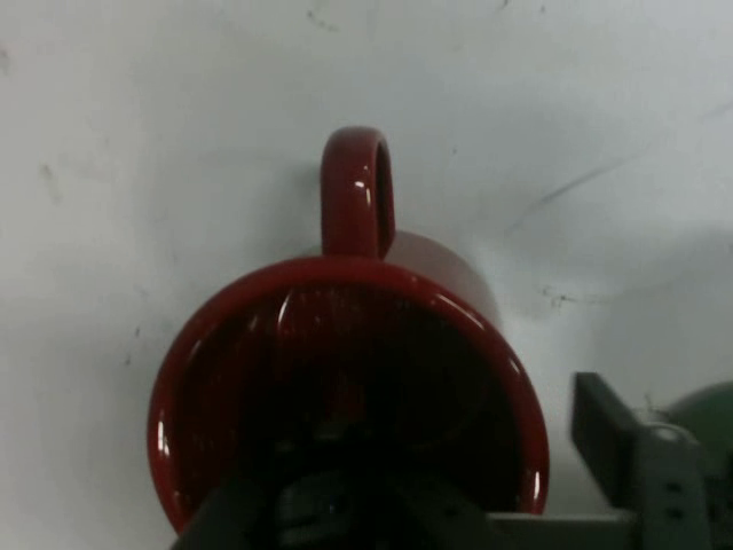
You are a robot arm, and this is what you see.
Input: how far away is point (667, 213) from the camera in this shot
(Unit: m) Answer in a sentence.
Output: From the lens, point (667, 213) is about 0.232 m away.
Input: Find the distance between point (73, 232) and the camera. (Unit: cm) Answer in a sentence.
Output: Point (73, 232) appears at a camera distance of 26.6 cm.
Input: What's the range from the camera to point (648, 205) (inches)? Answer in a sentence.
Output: The camera is separated from point (648, 205) by 9.1 in.
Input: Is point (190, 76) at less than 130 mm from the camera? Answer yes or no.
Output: no
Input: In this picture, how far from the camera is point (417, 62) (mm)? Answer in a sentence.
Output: Looking through the camera, point (417, 62) is about 233 mm away.
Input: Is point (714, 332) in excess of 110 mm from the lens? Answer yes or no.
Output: yes
